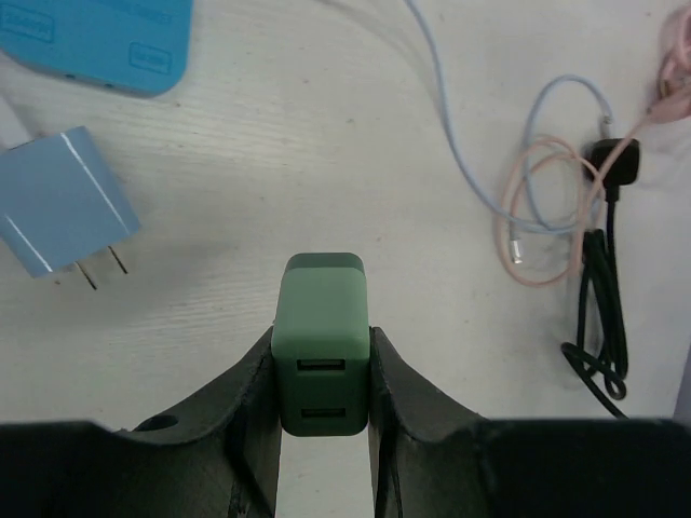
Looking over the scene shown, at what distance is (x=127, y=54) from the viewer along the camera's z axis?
156mm

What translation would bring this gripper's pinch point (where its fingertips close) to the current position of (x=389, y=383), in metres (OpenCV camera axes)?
(0.016, 0.002, -0.057)

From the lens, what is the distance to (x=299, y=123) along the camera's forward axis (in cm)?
21.4

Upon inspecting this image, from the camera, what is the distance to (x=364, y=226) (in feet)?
0.814

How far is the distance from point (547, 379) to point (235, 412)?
15.16 inches

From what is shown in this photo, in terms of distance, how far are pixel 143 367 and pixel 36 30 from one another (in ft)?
0.459

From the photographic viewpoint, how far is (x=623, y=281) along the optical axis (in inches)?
17.18

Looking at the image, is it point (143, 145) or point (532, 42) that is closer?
point (143, 145)

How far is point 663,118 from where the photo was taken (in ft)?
1.266

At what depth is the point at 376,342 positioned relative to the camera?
0.122 meters

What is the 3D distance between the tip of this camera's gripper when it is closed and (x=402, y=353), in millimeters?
148

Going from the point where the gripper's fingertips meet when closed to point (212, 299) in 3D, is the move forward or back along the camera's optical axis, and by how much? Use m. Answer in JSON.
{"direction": "forward", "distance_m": 0.060}

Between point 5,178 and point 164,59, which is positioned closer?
point 5,178

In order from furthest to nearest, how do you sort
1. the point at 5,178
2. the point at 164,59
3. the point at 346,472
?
the point at 346,472
the point at 164,59
the point at 5,178

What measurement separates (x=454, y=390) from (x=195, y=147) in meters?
0.249

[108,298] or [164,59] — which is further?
[108,298]

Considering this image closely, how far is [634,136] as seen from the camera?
39.2 cm

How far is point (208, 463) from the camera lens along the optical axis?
0.170 feet

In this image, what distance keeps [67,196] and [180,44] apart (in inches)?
2.88

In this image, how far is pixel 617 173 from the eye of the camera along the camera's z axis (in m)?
0.342

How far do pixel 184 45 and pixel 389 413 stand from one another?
0.530 feet

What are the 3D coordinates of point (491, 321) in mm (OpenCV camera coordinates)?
(109, 46, 330)

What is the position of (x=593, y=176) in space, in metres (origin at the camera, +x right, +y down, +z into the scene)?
(0.207, -0.074, 0.359)

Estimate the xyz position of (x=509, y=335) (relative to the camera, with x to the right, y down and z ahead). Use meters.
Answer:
(0.129, 0.060, 0.346)

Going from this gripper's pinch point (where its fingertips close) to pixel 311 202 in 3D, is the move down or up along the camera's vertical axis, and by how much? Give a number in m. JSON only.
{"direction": "up", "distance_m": 0.057}

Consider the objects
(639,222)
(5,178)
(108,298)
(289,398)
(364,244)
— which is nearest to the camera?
(289,398)

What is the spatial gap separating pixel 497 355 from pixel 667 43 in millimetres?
336
